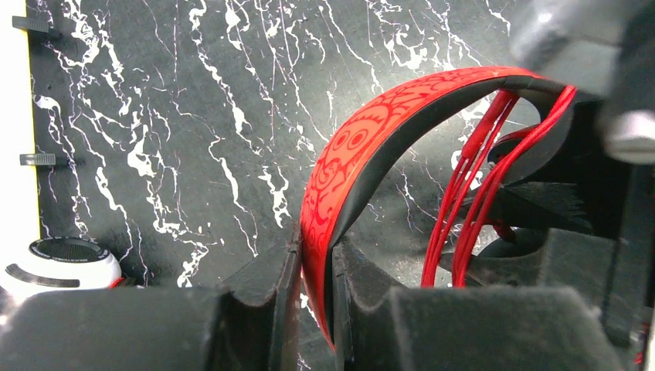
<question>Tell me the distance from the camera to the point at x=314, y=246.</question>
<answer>Approximately 11.7 centimeters.</answer>
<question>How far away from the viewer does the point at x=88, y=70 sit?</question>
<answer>It's roughly 38.3 centimeters from the lens.</answer>
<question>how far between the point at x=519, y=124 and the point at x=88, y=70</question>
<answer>I get 47.3 centimeters.</answer>
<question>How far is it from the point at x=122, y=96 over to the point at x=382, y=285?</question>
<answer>I'd say 40.6 centimeters.</answer>
